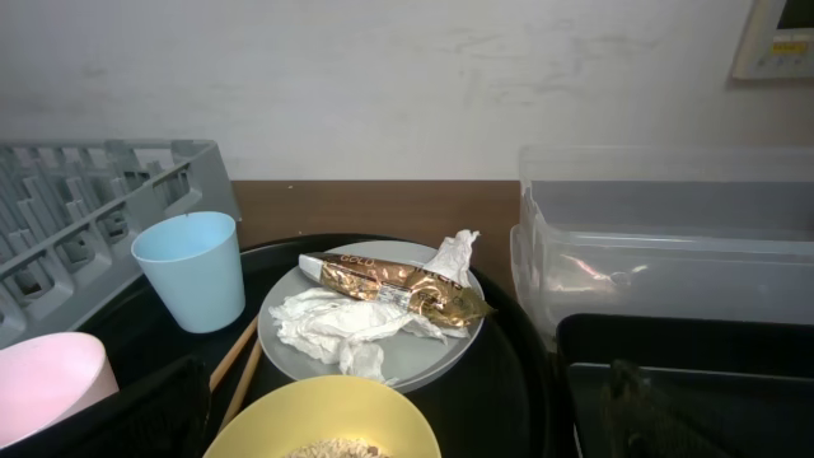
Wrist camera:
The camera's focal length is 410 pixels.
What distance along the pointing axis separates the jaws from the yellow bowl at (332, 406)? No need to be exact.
4 inches.
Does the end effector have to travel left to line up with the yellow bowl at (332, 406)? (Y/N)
Y
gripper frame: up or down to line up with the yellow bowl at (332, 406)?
Down.
